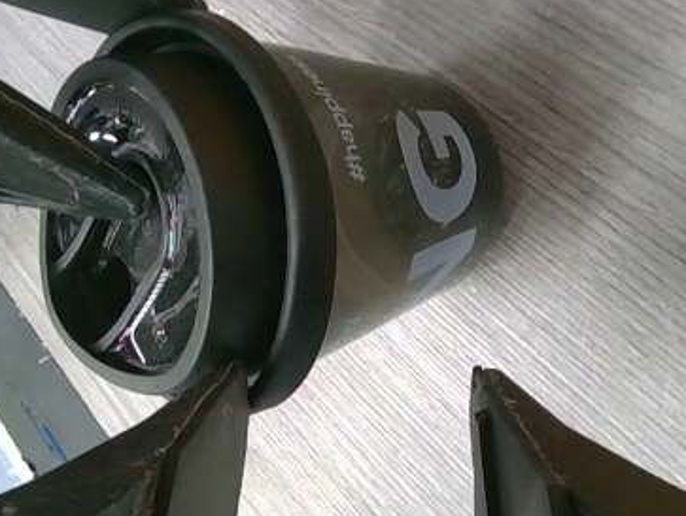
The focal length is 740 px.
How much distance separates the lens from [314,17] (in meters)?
0.254

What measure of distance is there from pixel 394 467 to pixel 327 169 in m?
0.153

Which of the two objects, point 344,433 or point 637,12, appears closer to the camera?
point 637,12

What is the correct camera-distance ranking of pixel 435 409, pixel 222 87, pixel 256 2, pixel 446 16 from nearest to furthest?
pixel 222 87, pixel 446 16, pixel 435 409, pixel 256 2

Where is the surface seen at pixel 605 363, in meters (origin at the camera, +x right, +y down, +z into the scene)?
(0.072, 0.029, 0.199)

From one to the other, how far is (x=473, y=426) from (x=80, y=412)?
356 mm

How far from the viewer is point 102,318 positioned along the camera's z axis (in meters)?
0.169

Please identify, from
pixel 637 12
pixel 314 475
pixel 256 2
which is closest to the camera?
pixel 637 12

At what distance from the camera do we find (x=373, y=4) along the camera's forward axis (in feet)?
0.772

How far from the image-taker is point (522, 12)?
0.655 feet

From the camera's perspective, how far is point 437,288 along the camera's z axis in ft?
0.637

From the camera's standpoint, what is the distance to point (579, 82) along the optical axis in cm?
19.2

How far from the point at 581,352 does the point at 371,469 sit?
103 millimetres

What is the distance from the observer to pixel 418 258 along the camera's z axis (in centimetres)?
17.1

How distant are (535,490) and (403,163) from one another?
0.094 m

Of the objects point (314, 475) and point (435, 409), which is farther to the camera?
point (314, 475)

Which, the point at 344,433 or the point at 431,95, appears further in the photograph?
the point at 344,433

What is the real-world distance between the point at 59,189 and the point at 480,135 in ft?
0.359

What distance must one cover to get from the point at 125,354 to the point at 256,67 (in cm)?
6.8

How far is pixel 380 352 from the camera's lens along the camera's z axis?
0.846ft

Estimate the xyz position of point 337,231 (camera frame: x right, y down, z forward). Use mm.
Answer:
(-1, -5, 142)

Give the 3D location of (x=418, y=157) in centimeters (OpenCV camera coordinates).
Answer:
(1.7, -2.3, 17.0)

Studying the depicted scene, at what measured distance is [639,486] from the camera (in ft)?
0.269
